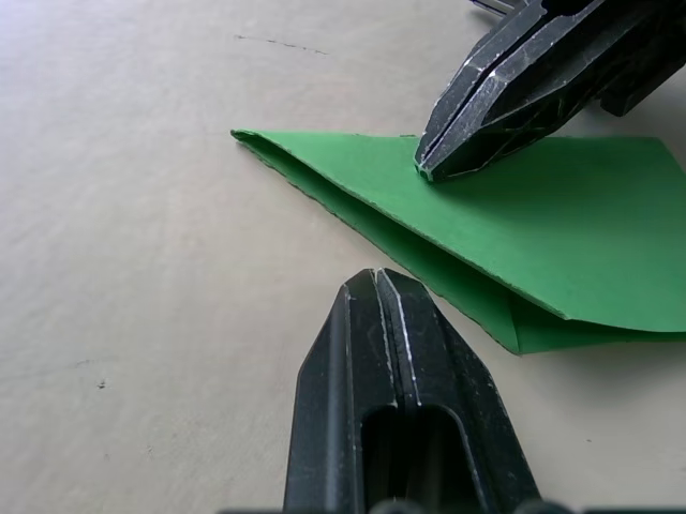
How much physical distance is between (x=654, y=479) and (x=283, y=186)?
115mm

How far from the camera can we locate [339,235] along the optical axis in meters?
0.11

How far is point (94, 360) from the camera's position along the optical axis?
3.51 inches

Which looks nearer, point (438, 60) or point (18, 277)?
point (18, 277)

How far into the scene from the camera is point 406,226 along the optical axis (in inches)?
4.27

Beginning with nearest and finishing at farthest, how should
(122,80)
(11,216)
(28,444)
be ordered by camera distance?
(28,444)
(11,216)
(122,80)

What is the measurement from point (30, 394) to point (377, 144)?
0.341ft

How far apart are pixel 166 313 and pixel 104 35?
0.345 ft

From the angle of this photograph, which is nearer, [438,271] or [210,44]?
[438,271]

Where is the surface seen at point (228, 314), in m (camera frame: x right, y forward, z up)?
(-0.026, 0.098, -0.014)

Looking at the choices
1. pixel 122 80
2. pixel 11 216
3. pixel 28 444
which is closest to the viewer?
pixel 28 444

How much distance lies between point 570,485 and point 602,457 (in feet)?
0.04

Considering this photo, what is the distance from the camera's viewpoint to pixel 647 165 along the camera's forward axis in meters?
0.14

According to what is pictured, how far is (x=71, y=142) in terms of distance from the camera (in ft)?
0.38

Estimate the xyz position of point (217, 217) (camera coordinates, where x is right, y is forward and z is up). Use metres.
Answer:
(-0.033, 0.110, 0.010)

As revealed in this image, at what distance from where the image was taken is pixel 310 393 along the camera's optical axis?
63 mm

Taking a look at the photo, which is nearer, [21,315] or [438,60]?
[21,315]

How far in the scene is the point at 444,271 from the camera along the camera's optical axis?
0.11 metres

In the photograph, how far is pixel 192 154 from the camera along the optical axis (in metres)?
0.12

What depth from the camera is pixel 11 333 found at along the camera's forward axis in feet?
0.29

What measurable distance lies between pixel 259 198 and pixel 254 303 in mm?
30

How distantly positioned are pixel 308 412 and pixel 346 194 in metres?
0.07

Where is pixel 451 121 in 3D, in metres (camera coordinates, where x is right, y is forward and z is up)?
(0.029, 0.114, 0.036)
